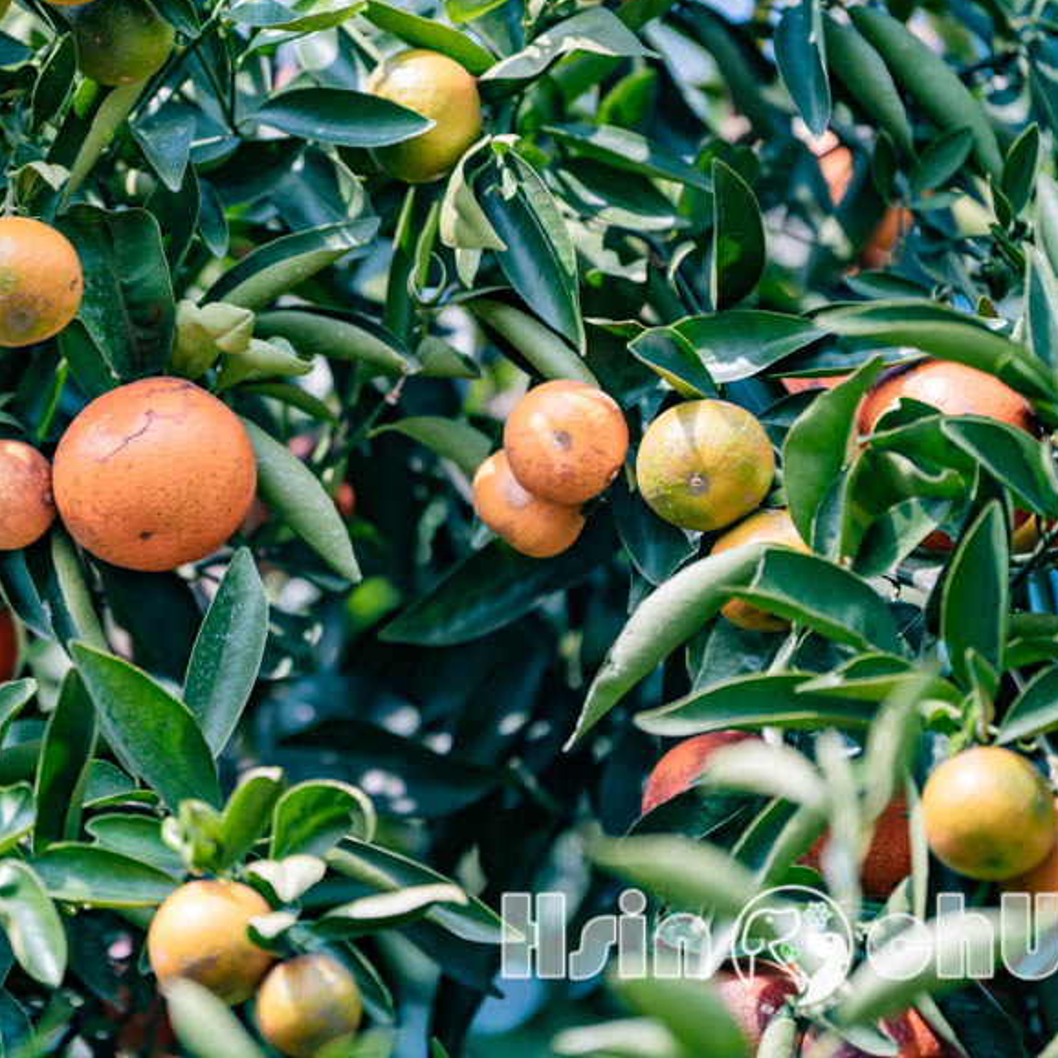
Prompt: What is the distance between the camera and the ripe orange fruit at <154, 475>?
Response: 94.2 centimetres or so.

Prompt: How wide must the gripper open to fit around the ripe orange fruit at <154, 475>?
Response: That'd be about 7.5 centimetres.

